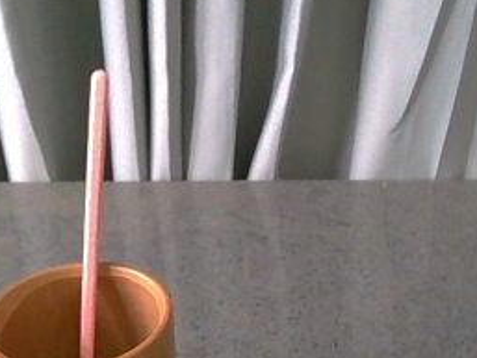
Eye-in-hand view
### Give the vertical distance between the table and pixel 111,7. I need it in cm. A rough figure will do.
about 16 cm

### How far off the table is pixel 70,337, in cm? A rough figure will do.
about 9 cm

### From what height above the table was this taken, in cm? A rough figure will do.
about 31 cm

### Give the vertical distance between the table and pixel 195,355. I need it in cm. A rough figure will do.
about 0 cm

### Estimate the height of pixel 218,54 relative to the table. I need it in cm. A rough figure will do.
about 12 cm

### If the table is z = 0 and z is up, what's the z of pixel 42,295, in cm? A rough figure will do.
about 12 cm

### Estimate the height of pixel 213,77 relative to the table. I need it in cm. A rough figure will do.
about 10 cm

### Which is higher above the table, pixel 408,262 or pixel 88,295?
pixel 88,295

